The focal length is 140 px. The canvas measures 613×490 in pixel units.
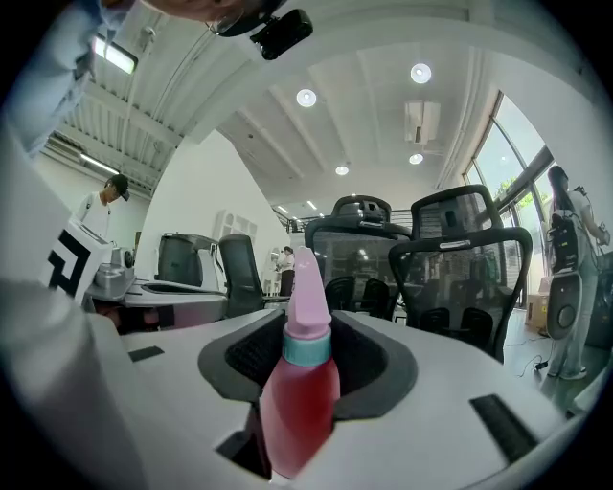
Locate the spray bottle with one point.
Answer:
(298, 383)

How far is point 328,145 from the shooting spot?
484.8 centimetres

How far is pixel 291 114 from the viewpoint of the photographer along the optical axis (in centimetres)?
379.7

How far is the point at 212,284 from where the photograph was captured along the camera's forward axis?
103.5 centimetres

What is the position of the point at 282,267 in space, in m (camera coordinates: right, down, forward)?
(-0.700, 0.751, 3.969)

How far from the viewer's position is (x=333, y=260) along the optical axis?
604 mm

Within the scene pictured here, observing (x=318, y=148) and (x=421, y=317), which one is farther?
(x=318, y=148)

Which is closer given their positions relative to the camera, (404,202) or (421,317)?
(421,317)

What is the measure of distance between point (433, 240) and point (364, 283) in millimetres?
332

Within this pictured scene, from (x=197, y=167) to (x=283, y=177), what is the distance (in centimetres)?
469.5

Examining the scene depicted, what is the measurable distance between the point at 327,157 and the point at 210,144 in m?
4.293

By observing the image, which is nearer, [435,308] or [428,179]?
[435,308]

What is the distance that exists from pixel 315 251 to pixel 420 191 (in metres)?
5.654

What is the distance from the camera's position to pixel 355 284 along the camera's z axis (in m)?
0.604

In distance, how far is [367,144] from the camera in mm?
4215

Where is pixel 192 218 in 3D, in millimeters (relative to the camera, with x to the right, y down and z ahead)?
(-2124, -409, 2239)

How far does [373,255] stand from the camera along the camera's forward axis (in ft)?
1.933

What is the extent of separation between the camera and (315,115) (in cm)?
380.8
